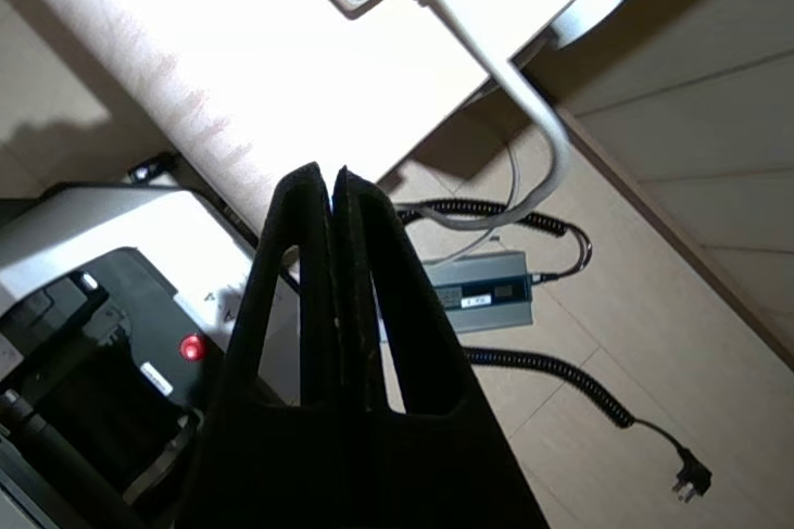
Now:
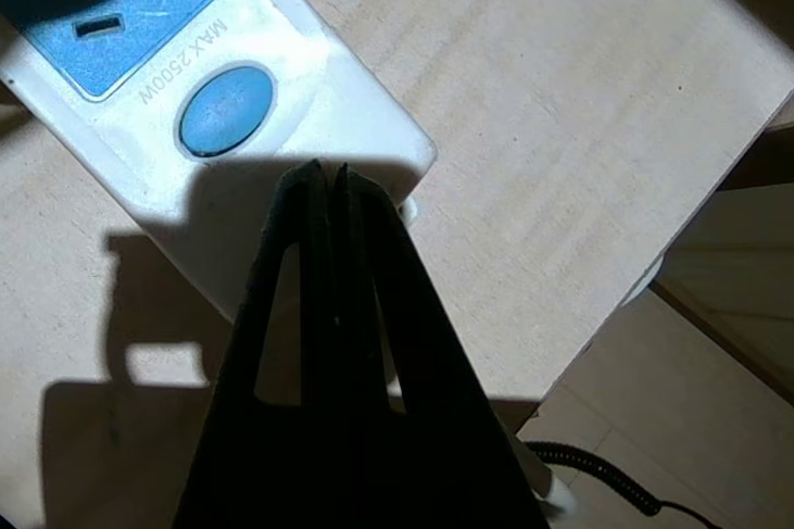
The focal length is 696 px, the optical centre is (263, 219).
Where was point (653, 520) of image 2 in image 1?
[624, 433]
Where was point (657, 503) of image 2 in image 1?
[632, 420]
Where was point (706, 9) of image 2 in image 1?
out of view
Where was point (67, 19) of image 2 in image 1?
out of view
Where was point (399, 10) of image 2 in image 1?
out of view
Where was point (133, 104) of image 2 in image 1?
out of view
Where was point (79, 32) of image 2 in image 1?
out of view
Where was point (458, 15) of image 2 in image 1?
out of view
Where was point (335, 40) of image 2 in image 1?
out of view
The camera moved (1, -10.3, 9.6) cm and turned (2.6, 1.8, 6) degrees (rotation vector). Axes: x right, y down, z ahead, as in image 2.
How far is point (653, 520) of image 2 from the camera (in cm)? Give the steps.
In image 1: (624, 433)
Lens distortion: small
Corrected for the turn = (624, 433) rotated by (-2.6, -1.8, -6) degrees = (623, 426)
Disparity in y = 426 − 520 = -94 px
Pixels from centre = 426 − 219 = 207 px
Depth = (focal length × move down − pixels from centre × move ahead) ÷ disparity = (696 × (-10.3) − 207 × 9.6) ÷ (-94) = (-7168.8 − 1987.2) ÷ (-94) = -9156 ÷ (-94) = 97.4 cm
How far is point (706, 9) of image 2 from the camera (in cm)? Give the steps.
In image 1: out of view, so can't triangulate
Depth by eye ≈ 17.9 cm
